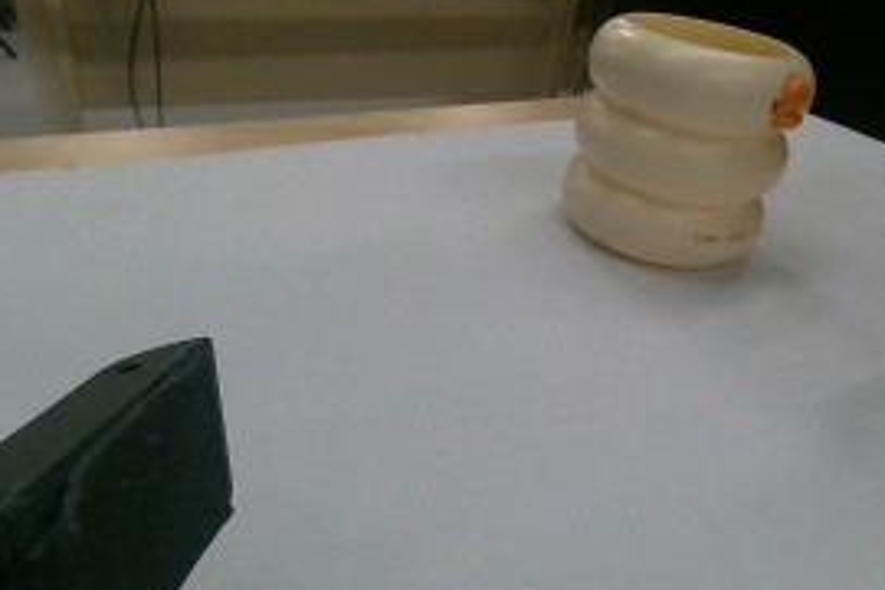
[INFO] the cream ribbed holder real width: 3.8 inches
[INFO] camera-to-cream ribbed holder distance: 11.6 inches
